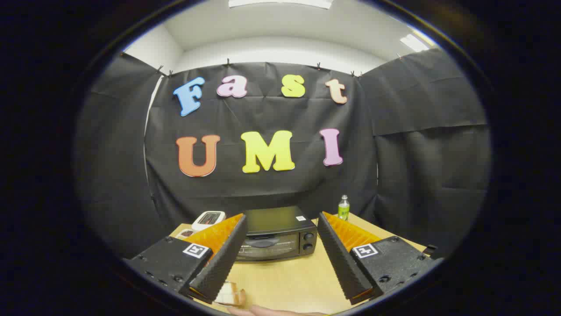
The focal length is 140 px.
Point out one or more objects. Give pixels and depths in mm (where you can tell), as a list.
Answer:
- small green bottle [344, 207]: 630 mm
- wooden table [289, 281]
- black toaster oven [275, 240]: 372 mm

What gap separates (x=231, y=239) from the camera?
0.09m

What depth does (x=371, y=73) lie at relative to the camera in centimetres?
85.2

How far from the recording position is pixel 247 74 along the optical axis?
88.5cm

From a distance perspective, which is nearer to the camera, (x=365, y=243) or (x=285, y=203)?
(x=365, y=243)

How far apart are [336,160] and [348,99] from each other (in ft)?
2.07

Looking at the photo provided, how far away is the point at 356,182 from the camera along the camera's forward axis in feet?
3.17

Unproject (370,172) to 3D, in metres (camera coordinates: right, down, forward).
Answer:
(0.682, 0.108, 0.972)

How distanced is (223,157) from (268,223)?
0.56 m

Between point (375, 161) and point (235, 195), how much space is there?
108.8 cm

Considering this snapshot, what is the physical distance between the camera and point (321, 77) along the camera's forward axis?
1016 millimetres

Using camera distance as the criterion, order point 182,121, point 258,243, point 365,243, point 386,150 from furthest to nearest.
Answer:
point 386,150 → point 182,121 → point 258,243 → point 365,243

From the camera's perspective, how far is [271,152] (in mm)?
893

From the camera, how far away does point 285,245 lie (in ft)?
1.30

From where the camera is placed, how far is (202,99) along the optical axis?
80.1cm

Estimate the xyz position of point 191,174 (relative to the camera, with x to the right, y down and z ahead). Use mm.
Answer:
(-579, 97, 739)

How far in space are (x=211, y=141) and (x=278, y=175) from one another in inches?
19.75

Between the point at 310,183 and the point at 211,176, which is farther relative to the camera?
the point at 310,183
